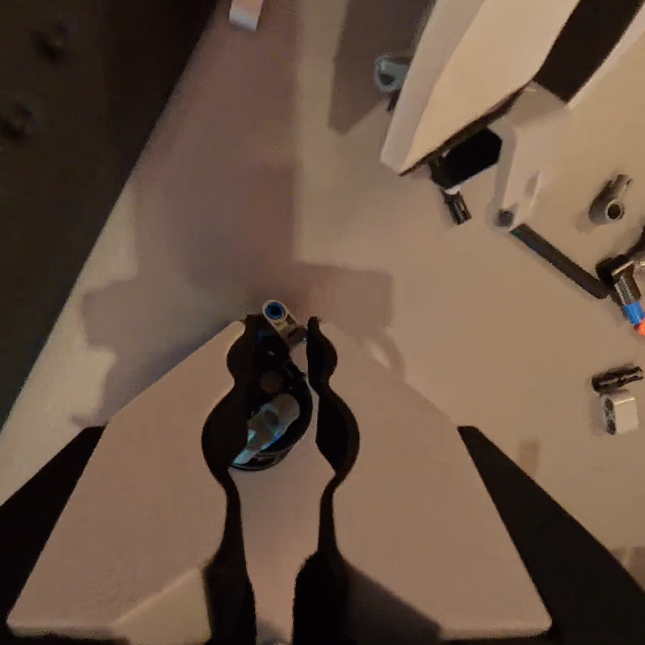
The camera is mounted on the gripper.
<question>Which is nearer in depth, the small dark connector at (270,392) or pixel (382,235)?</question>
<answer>small dark connector at (270,392)</answer>
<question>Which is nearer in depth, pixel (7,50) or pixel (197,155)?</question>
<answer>pixel (7,50)</answer>
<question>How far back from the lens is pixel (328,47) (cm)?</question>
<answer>16.7</answer>
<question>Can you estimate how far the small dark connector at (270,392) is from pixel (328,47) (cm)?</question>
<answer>10.3</answer>
